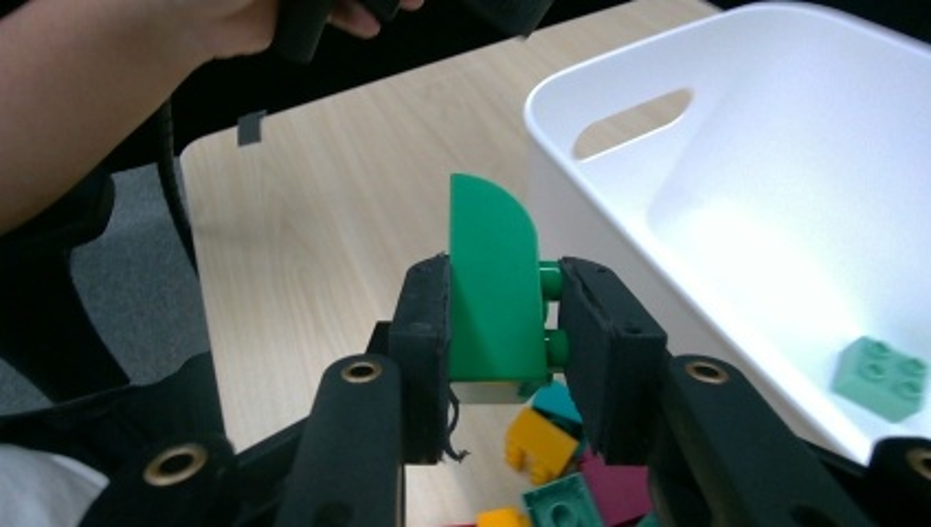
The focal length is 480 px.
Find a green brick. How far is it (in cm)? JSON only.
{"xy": [881, 376], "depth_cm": 24.4}
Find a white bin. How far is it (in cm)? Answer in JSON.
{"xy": [752, 214], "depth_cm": 31.6}
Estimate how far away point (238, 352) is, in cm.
31.0
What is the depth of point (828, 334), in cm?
28.5
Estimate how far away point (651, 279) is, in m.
0.16
